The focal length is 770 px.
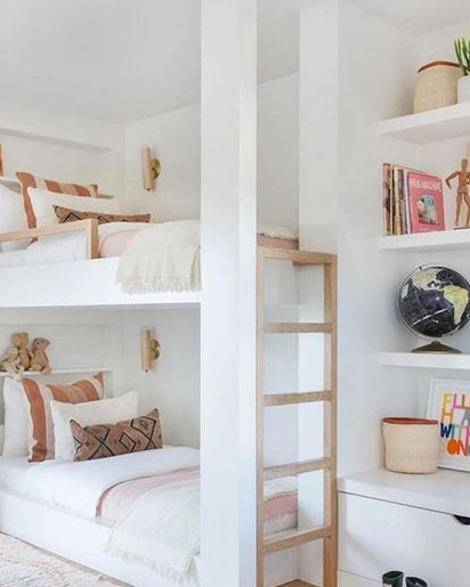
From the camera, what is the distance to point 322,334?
3046mm

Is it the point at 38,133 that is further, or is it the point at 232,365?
the point at 38,133

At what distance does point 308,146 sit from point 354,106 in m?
0.24

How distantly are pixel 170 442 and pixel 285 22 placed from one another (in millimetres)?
2513

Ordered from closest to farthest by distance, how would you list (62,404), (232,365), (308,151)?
(232,365), (308,151), (62,404)

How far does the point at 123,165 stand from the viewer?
5.02 meters

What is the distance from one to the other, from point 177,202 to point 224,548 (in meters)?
2.49

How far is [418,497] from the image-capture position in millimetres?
2772

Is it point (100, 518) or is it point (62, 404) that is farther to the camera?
point (62, 404)

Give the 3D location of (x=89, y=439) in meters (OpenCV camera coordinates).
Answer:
(-0.72, 0.73, 3.80)

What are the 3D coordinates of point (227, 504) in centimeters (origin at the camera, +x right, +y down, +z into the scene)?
(-3, 73, 266)

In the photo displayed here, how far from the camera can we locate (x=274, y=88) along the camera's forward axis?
4.05 metres

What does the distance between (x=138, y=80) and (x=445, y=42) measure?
159 centimetres

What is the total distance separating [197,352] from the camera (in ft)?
14.5

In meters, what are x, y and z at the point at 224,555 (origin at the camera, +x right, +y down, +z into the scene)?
(-0.04, 0.91, 2.66)

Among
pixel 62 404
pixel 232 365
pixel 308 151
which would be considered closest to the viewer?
pixel 232 365

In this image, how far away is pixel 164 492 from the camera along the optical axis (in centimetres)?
315

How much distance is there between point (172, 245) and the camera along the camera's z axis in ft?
9.47

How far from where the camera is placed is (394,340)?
3.30 m

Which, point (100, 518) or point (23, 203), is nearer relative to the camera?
point (100, 518)

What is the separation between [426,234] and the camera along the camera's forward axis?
121 inches

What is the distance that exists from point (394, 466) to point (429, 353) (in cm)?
48

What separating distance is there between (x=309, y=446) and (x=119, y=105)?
2443mm
